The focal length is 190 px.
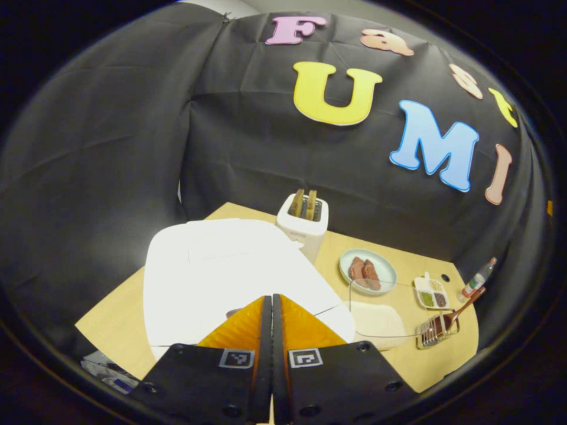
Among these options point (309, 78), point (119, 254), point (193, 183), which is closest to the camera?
point (309, 78)

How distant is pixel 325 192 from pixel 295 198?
24.6 cm

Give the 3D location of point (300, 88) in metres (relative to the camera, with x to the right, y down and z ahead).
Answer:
(0.078, -0.537, 0.577)

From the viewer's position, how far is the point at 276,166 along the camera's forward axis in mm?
742

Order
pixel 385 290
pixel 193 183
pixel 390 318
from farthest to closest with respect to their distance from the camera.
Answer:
1. pixel 193 183
2. pixel 385 290
3. pixel 390 318

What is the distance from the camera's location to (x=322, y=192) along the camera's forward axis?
0.739m

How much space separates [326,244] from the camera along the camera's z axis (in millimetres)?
728

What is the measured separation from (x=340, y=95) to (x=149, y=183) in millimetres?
915

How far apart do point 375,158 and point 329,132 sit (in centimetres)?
20.0

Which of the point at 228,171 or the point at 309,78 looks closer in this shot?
the point at 309,78

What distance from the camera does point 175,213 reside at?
0.913 m

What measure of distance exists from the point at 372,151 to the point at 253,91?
0.539 metres

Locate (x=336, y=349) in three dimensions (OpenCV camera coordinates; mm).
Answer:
(26, 72, 64)

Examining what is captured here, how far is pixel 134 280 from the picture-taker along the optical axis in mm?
381

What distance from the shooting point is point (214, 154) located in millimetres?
793

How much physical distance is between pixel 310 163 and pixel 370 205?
30.1cm

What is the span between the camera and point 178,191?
0.968 meters

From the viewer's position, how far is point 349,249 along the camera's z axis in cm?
67.0

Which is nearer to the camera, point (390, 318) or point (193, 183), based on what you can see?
point (390, 318)

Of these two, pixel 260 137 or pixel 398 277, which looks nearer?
pixel 398 277

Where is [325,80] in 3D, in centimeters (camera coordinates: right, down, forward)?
(17.1, -56.8, 54.0)

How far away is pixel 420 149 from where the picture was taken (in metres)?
0.526

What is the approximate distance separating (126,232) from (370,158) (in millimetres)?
1094
